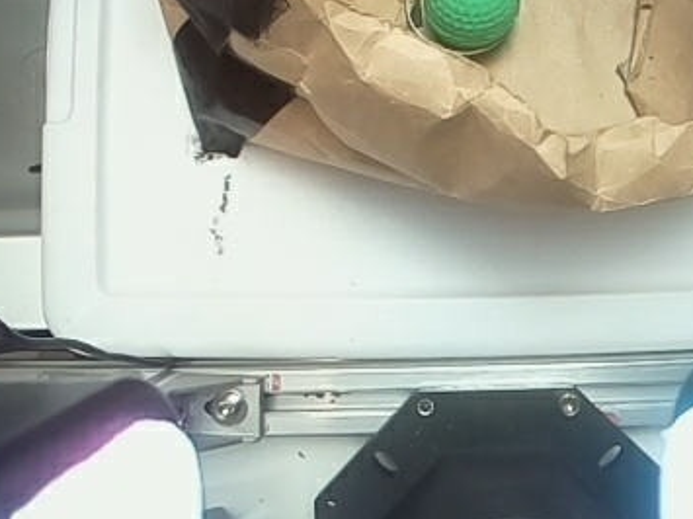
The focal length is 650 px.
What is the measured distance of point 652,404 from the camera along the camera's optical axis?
0.950 ft

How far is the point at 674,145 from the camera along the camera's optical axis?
0.186m

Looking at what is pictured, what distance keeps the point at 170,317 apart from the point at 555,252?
0.591 ft

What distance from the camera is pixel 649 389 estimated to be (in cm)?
29.0

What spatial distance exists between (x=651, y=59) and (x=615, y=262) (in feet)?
0.316

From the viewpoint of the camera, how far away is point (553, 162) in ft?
0.609

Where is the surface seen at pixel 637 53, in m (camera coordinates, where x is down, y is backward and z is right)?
(-0.095, -0.280, 0.135)

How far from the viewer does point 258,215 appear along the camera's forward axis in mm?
304

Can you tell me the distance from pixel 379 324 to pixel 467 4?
0.147 meters

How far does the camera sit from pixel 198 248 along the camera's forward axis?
308 millimetres

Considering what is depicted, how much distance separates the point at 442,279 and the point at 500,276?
0.027m

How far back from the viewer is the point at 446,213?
0.963 feet

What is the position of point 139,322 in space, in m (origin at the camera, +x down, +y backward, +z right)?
(0.030, -0.312, -0.096)

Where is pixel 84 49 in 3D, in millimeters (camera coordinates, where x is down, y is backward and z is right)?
(-101, -313, -128)

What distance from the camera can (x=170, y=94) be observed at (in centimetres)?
30.8

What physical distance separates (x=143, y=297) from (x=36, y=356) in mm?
70

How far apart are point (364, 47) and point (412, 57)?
1.5 centimetres

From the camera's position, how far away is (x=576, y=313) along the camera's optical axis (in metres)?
0.288
